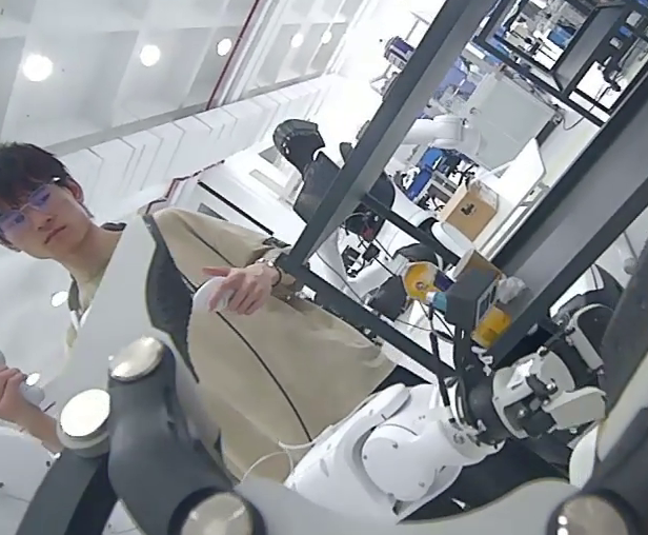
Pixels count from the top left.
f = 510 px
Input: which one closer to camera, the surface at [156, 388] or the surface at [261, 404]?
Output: surface at [156, 388]
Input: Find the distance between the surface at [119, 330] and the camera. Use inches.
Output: 4.0
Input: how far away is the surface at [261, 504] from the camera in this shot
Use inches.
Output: 2.8
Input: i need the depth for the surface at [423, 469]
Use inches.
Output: 20.1
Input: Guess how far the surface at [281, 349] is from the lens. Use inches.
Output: 39.4
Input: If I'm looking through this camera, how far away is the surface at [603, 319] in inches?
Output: 17.1
